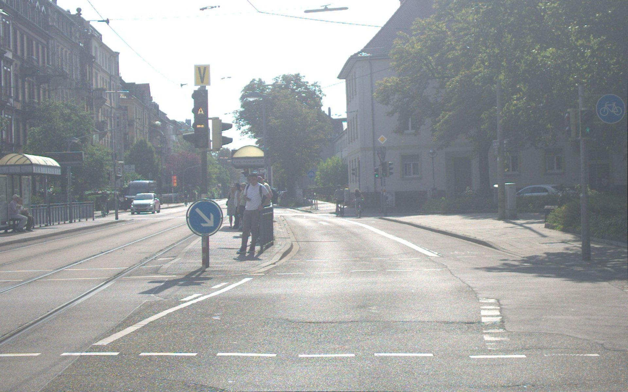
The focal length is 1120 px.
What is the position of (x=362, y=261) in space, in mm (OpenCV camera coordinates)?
(1048, 1422, 23208)

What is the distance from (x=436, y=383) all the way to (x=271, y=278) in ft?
34.0

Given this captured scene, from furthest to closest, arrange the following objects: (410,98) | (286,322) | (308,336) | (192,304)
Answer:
(410,98) > (192,304) > (286,322) > (308,336)

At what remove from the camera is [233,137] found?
20797 mm

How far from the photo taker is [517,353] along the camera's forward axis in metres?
10.2

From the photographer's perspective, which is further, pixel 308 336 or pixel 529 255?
pixel 529 255

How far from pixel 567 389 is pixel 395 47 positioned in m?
68.7

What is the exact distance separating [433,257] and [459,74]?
45433 mm

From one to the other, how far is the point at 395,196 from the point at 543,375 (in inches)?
2124

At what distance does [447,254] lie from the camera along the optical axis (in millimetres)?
25633

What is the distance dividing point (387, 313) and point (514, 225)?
24.4 metres

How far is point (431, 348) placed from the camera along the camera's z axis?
10.5 m

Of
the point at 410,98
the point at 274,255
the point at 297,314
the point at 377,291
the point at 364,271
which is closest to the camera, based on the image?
the point at 297,314

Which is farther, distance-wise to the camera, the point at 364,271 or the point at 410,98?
the point at 410,98

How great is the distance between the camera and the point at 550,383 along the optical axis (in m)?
8.43

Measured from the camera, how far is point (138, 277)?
19.3m

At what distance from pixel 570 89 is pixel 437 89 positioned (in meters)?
46.0

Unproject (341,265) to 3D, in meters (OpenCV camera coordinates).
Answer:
(0.60, 1.44, 22.23)

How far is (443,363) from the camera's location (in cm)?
946

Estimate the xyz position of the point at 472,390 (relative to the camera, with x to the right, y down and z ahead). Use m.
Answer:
(1.19, 1.46, 8.31)

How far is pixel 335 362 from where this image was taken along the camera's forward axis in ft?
31.7

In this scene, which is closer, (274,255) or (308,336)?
(308,336)

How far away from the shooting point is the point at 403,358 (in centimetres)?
984
